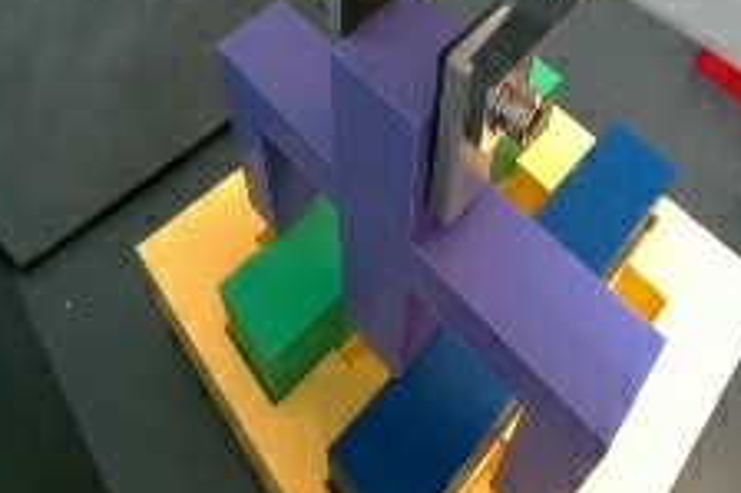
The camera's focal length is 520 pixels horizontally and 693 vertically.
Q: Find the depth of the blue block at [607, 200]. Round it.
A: 10 inches.
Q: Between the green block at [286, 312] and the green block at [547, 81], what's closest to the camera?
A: The green block at [286, 312].
